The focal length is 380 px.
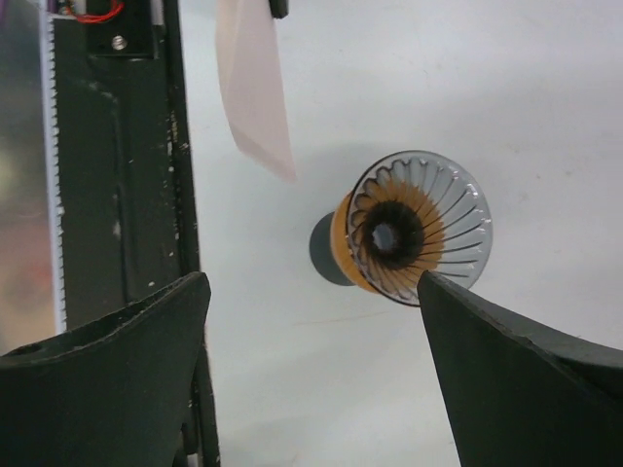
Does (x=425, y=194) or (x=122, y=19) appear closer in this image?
(x=425, y=194)

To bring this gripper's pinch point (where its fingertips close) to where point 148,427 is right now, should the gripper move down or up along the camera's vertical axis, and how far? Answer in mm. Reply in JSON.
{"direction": "down", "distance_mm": 32}

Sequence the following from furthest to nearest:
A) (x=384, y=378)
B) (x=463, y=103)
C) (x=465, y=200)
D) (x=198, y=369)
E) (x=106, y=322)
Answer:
(x=463, y=103) > (x=384, y=378) > (x=198, y=369) > (x=465, y=200) > (x=106, y=322)

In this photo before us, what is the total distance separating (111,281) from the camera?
1.328 feet

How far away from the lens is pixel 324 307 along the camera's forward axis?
447 mm

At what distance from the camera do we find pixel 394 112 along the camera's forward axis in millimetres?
490

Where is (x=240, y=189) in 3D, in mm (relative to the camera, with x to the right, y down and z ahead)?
(-87, -54, 444)

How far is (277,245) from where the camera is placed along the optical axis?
1.460 ft

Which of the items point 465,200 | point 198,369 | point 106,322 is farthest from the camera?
point 198,369

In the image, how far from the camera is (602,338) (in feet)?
1.681

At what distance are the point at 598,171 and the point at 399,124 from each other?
30.4 cm

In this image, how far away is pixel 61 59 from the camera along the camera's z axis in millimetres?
419

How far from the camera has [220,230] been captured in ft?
1.428

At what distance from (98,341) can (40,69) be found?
1.538 feet

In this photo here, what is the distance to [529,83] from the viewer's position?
1.745 feet

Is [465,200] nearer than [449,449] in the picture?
Yes

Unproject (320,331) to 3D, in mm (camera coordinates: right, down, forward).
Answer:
(6, 111, 444)

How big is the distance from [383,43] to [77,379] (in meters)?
0.529

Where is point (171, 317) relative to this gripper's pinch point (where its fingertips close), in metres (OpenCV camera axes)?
(-0.041, 0.007, -0.038)

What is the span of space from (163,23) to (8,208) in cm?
27.0

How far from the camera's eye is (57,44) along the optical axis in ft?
1.377

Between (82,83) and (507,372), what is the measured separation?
1.628 ft

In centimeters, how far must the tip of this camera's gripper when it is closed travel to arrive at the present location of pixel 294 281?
29.8

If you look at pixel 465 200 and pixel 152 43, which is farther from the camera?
pixel 152 43

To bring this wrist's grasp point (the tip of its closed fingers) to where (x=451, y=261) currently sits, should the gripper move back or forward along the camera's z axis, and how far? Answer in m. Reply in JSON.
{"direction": "forward", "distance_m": 0.139}

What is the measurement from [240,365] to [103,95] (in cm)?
33.9

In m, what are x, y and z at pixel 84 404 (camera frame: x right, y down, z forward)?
(-0.043, 0.031, 0.070)
